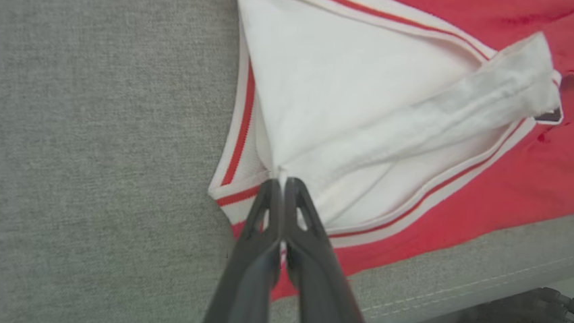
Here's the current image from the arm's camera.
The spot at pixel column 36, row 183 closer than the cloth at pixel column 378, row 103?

yes

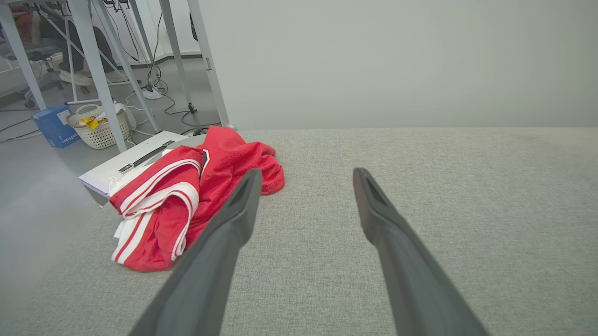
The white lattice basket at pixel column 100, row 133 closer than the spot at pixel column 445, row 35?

no

